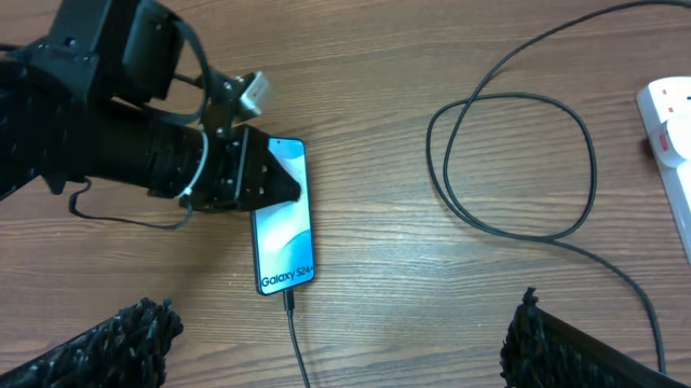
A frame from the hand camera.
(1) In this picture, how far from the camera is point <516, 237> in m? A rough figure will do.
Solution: 0.39 m.
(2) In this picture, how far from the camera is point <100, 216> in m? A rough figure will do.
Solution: 0.49 m.
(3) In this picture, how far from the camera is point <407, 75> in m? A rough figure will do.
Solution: 0.47 m.
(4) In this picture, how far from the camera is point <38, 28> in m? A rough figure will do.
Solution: 0.62 m.
